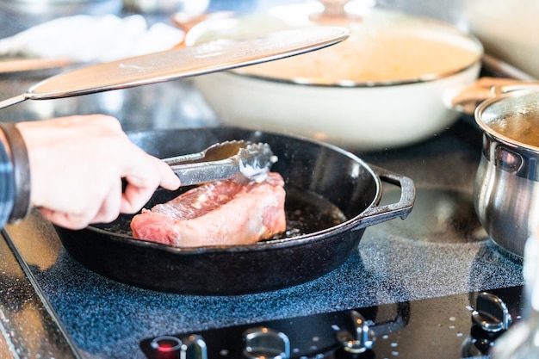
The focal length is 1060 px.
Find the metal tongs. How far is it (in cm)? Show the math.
Position in the image: (223, 162)
Opposite edges: (172, 169), (275, 156)
Span in the image = √((275 − 172)² + (169 − 156)²) = 104 px
Physical span ≈ 10.3 cm
Depth = focal length × physical span ÷ span in the image = 1060 × 10.3 ÷ 104 = 105.0 cm
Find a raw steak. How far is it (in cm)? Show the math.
Position in the image: (217, 215)
Opposite edges: (133, 229), (282, 203)
Span in the image = √((282 − 133)² + (229 − 203)²) = 151 px
Physical span ≈ 14.3 cm
Depth = focal length × physical span ÷ span in the image = 1060 × 14.3 ÷ 151 = 100.4 cm
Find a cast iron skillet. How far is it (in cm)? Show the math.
Position in the image: (257, 256)
Opposite edges: (74, 256), (412, 187)
Span in the image = √((412 − 74)² + (256 − 187)²) = 345 px
Physical span ≈ 30.2 cm
Depth = focal length × physical span ÷ span in the image = 1060 × 30.2 ÷ 345 = 92.8 cm
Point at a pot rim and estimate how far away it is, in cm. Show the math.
Position in the image: (357, 84)
Opposite edges: (223, 71), (479, 61)
Span in the image = √((479 − 223)² + (71 − 61)²) = 256 px
Physical span ≈ 27.2 cm
Depth = focal length × physical span ÷ span in the image = 1060 × 27.2 ÷ 256 = 112.6 cm
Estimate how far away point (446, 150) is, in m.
1.253
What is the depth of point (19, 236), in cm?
103.2
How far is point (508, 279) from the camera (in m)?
0.976
